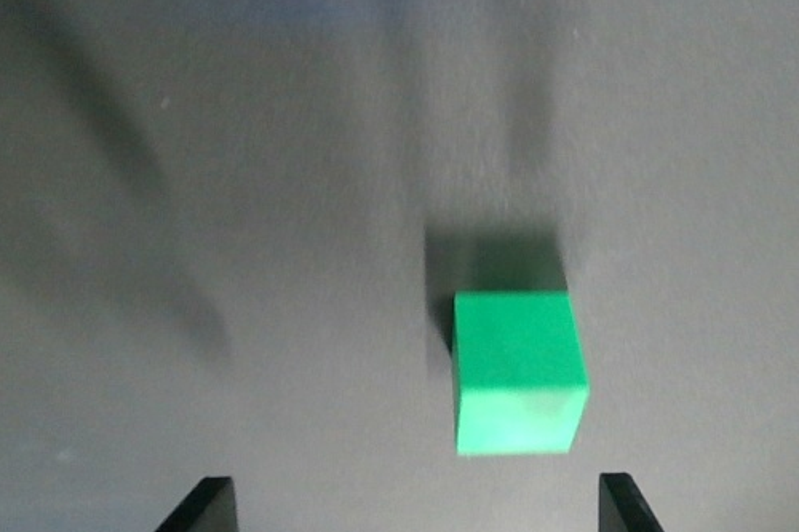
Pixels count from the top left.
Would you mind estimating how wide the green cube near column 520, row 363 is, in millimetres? About 36 mm, judging by the image.
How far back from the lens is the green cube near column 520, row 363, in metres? Looks like 0.173 m.
